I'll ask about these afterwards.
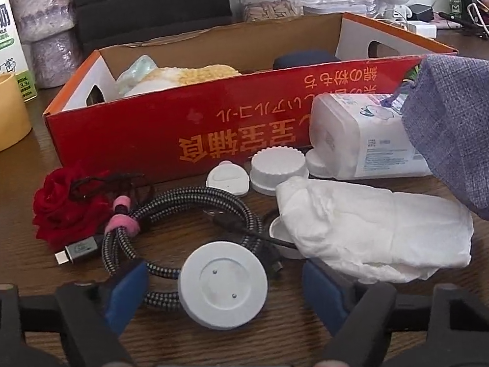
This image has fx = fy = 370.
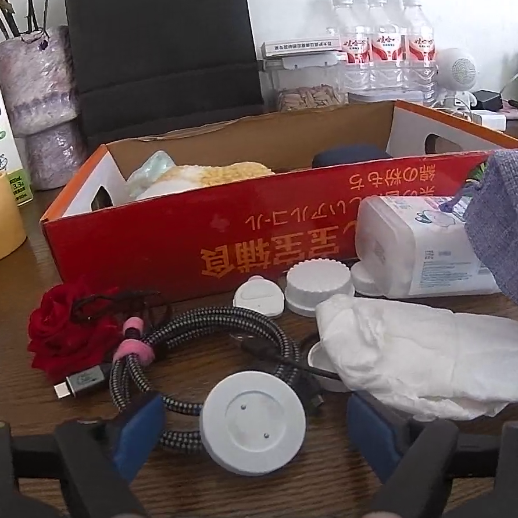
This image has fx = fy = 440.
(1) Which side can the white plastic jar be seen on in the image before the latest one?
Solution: Right
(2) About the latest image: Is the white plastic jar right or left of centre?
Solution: Right
